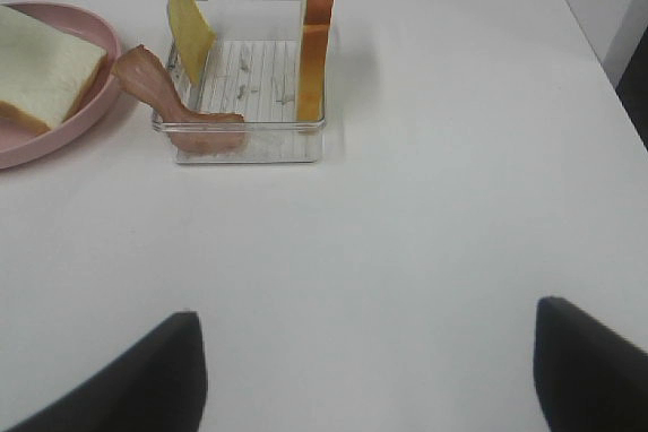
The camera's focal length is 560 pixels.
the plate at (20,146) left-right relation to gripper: Left
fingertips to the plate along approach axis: 31.9 centimeters
